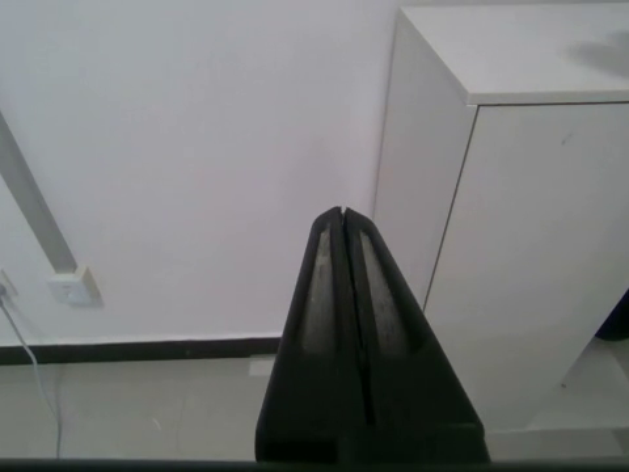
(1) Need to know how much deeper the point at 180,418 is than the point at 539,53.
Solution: 23.7 inches
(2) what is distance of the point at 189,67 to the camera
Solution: 26.4 inches
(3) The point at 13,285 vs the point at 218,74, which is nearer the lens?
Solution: the point at 218,74
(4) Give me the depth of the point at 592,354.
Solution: 39.7 inches
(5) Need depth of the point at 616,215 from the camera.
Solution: 19.3 inches
